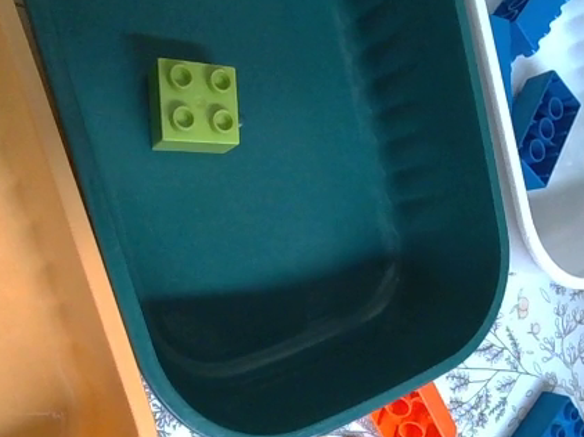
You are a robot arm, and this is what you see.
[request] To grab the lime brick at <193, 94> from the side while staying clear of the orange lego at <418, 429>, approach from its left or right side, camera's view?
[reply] left
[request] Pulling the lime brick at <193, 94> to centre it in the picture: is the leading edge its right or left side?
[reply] right
